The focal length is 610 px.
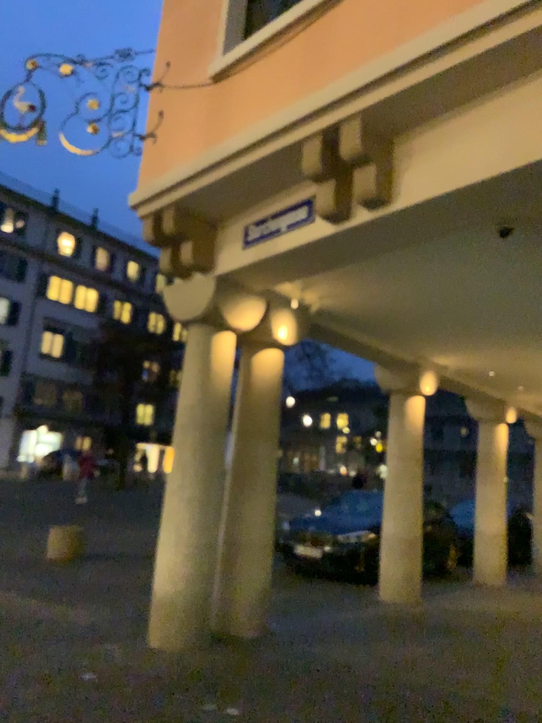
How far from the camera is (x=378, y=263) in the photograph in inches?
178

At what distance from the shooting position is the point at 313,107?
3691 millimetres

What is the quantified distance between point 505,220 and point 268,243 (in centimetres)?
169

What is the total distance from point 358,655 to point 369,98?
402cm

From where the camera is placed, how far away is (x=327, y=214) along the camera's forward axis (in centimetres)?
396

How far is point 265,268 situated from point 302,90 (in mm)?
1375

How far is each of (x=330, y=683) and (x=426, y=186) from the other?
3.30 m

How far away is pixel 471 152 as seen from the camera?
3301 millimetres

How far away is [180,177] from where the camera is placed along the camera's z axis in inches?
189

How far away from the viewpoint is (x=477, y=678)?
440cm

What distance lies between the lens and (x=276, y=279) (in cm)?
493

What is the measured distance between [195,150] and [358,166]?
5.45ft

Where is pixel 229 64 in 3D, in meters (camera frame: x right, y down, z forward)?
(-0.32, -2.24, 4.74)

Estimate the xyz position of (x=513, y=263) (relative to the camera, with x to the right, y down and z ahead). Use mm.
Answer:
(1790, -668, 4484)

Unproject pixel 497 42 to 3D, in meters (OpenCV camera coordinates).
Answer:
(1.09, -1.49, 2.93)

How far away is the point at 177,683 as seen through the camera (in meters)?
3.96

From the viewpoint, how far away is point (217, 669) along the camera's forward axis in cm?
434
